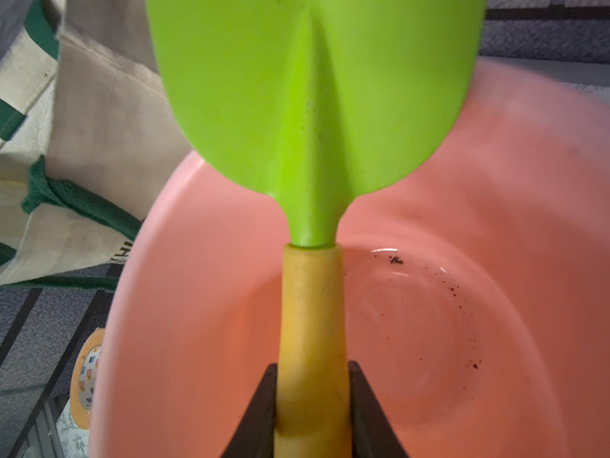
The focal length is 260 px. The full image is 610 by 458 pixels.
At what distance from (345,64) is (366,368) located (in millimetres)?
209

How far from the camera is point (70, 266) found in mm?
201

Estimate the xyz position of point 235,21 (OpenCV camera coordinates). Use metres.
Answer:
(-0.016, -0.044, 0.059)

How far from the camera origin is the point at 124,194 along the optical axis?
0.193m

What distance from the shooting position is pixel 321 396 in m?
0.071

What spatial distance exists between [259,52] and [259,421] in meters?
0.086

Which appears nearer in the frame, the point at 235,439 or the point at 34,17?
the point at 235,439

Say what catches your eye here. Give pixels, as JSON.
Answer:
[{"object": "salmon-pink bucket", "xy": [495, 198]}]

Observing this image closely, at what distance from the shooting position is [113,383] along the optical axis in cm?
13.4

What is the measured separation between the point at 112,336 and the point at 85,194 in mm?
92

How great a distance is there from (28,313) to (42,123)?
0.304 metres

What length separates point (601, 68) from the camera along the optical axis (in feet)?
0.701

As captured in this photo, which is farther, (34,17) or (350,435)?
(34,17)

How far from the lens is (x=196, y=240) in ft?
0.493

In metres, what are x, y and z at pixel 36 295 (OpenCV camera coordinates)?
(-0.421, 0.097, 0.410)

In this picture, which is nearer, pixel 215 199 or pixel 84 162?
pixel 215 199

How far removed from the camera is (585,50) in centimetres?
21.8

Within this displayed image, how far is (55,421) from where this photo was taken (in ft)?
1.479
